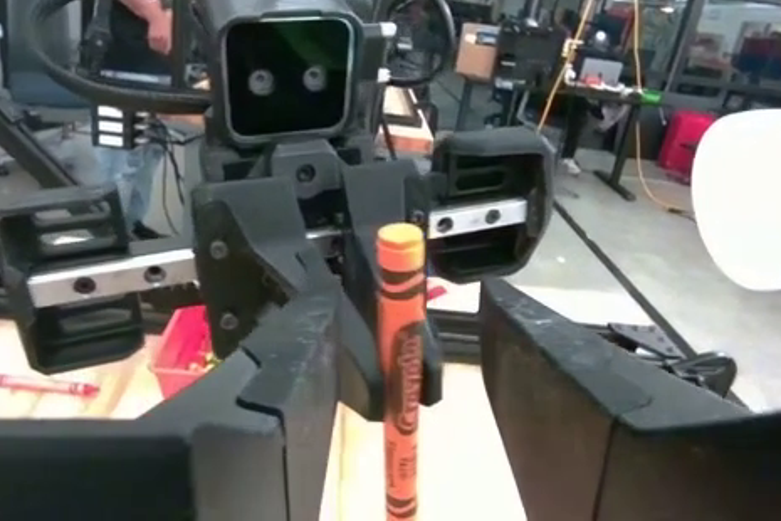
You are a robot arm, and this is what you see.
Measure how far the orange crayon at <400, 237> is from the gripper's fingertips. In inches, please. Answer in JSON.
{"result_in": 0.7}
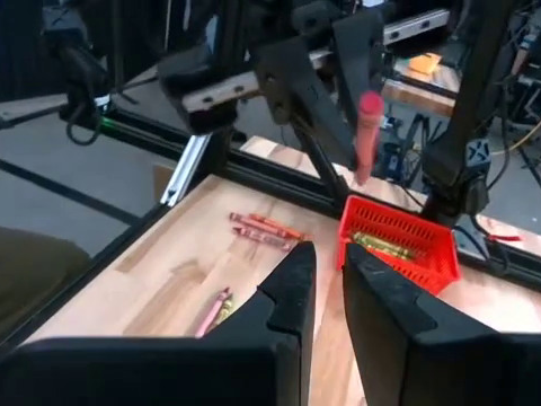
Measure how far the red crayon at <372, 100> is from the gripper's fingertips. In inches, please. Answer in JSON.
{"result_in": 2.5}
